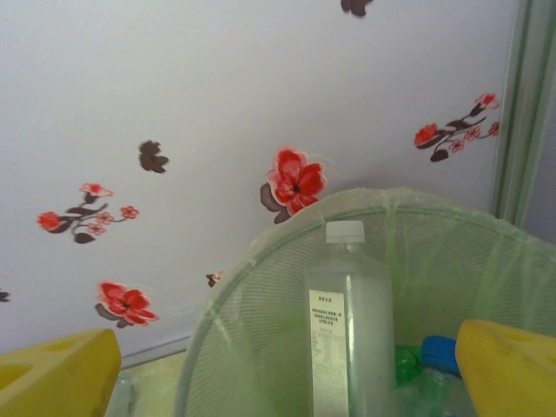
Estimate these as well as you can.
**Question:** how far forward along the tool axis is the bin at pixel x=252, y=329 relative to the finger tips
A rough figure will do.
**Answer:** 141 millimetres

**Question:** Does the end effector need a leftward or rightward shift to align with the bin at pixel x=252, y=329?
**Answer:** left

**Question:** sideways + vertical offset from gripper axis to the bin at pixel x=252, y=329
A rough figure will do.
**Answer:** left: 25 millimetres, then down: 134 millimetres

